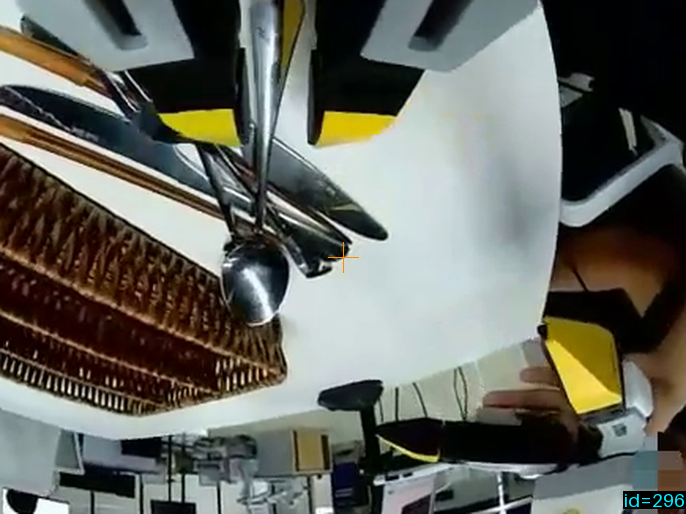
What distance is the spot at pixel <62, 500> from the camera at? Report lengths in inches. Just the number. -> 52.7
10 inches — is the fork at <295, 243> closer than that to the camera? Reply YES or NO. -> YES
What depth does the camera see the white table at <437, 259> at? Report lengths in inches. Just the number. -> 9.6
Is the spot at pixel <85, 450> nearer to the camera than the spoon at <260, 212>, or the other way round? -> spoon at <260, 212>
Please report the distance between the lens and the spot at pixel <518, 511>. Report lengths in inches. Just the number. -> 156.1
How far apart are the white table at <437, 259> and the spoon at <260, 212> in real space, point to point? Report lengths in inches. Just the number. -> 5.4
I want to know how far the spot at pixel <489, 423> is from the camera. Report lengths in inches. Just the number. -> 7.5
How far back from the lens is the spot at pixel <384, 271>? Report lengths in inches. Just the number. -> 9.6
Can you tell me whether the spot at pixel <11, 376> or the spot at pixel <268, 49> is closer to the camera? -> spot at pixel <268, 49>
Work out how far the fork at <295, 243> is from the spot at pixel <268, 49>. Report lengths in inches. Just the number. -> 4.6
